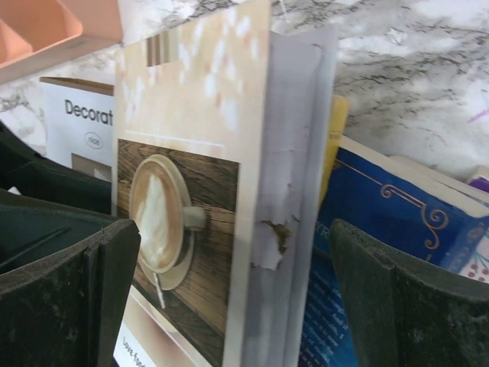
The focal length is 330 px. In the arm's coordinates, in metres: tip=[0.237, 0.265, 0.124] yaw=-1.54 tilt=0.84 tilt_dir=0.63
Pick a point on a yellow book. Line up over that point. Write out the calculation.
Yellow book: pixel (340, 107)
Going straight down, the gripper lands at: (232, 227)
Error right in the image ~ 0.031 m
Error up in the image ~ 0.053 m
Image right, in the arm's axes = (cos(yaw), sin(yaw)) = (cos(-1.54), sin(-1.54)) = (0.031, -1.000)
Image up, in the arm's axes = (-sin(yaw), cos(yaw)) = (1.000, 0.031)
Move = error right * image right + error up * image up = 0.031 * (0.031, -1.000) + 0.053 * (1.000, 0.031) = (0.054, -0.029) m
Goal = tip + move = (0.237, 0.265) + (0.054, -0.029) = (0.291, 0.236) m
Distance to move = sqrt(0.054**2 + (-0.029)**2) = 0.061 m
Lined up to begin with (within 0.02 m)? 0.061 >= 0.02, so no
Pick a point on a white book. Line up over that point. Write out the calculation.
White book: pixel (222, 88)
Going straight down, the gripper lands at: (232, 227)
Error right in the image ~ -0.001 m
Error up in the image ~ 0.060 m
Image right, in the arm's axes = (cos(yaw), sin(yaw)) = (cos(-1.54), sin(-1.54)) = (0.031, -1.000)
Image up, in the arm's axes = (-sin(yaw), cos(yaw)) = (1.000, 0.031)
Move = error right * image right + error up * image up = -0.001 * (0.031, -1.000) + 0.060 * (1.000, 0.031) = (0.060, 0.003) m
Goal = tip + move = (0.237, 0.265) + (0.060, 0.003) = (0.297, 0.268) m
Distance to move = sqrt(0.060**2 + 0.003**2) = 0.060 m
Lined up to begin with (within 0.02 m)? 0.060 >= 0.02, so no
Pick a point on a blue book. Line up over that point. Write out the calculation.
Blue book: pixel (416, 214)
Going straight down, the gripper lands at: (232, 227)
Error right in the image ~ 0.070 m
Error up in the image ~ 0.008 m
Image right, in the arm's axes = (cos(yaw), sin(yaw)) = (cos(-1.54), sin(-1.54)) = (0.031, -1.000)
Image up, in the arm's axes = (-sin(yaw), cos(yaw)) = (1.000, 0.031)
Move = error right * image right + error up * image up = 0.070 * (0.031, -1.000) + 0.008 * (1.000, 0.031) = (0.010, -0.070) m
Goal = tip + move = (0.237, 0.265) + (0.010, -0.070) = (0.247, 0.195) m
Distance to move = sqrt(0.010**2 + (-0.070)**2) = 0.071 m
Lined up to begin with (within 0.02 m)? 0.071 >= 0.02, so no
